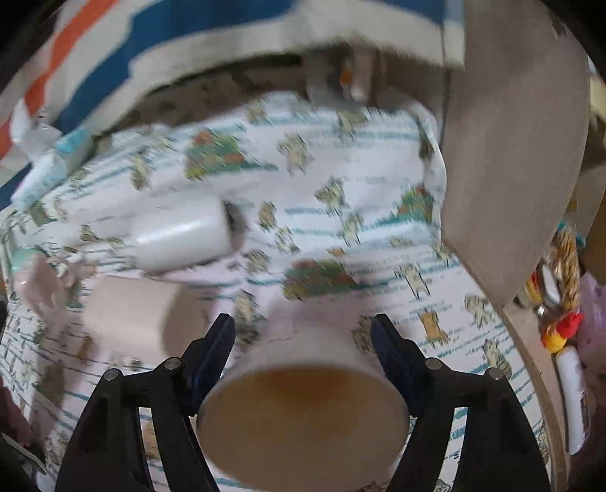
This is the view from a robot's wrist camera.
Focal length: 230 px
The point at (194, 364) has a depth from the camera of 7 centimeters.
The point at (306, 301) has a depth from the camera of 23 centimeters.
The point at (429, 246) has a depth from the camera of 29 centimeters.
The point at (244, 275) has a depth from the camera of 25 centimeters.
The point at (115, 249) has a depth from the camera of 30 centimeters.
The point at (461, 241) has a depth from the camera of 27 centimeters.
